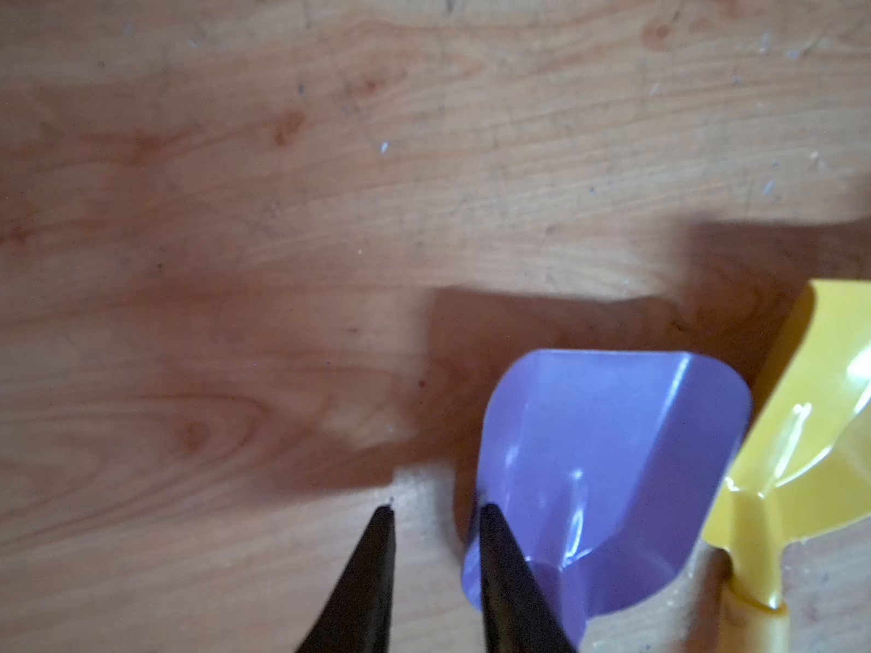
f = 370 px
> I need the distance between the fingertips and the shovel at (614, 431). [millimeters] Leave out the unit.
55
